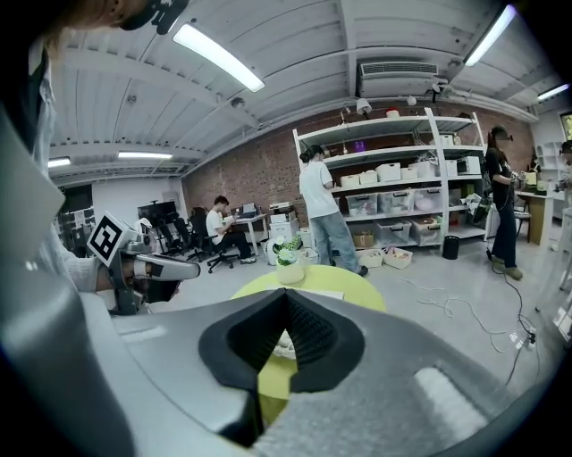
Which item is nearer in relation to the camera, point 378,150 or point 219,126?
point 378,150

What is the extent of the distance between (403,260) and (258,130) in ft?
10.964

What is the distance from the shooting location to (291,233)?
2280mm

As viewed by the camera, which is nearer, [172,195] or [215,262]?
[215,262]

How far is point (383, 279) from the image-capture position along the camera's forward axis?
1188mm

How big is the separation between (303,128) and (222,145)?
2.284m

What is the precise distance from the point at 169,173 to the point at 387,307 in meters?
5.557

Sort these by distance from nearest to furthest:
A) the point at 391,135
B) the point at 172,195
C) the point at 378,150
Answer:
1. the point at 378,150
2. the point at 391,135
3. the point at 172,195

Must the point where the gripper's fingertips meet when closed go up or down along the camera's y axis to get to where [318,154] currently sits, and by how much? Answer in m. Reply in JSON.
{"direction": "up", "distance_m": 0.799}

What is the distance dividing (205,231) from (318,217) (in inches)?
76.72

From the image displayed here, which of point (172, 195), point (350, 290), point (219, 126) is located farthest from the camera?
point (172, 195)

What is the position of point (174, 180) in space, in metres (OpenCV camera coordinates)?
(-3.752, -1.381, 3.738)

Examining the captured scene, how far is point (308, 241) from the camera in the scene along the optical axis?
2.246 metres

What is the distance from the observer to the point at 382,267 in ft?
4.588

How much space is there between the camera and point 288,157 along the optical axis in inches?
99.16

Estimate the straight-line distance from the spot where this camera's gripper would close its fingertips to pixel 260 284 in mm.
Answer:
466

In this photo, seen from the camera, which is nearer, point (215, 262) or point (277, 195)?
point (215, 262)

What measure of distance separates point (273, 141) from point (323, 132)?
130.5 centimetres

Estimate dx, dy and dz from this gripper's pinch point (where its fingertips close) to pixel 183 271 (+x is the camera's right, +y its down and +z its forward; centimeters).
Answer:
(-14.6, 2.3, 6.3)

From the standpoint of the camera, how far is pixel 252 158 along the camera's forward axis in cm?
282.2

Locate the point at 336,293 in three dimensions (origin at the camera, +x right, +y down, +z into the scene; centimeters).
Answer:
(15.7, 22.2, 37.4)

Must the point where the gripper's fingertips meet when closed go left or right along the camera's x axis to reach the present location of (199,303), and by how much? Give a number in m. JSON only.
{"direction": "left", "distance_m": 1.008}

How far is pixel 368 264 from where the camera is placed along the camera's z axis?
1.473 m

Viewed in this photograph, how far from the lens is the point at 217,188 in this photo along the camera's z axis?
3.403 meters

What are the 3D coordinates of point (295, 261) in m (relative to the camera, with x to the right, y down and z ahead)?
(0.037, 0.147, 0.487)

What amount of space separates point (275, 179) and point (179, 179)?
3.734 meters

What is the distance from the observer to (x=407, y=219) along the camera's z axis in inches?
57.43
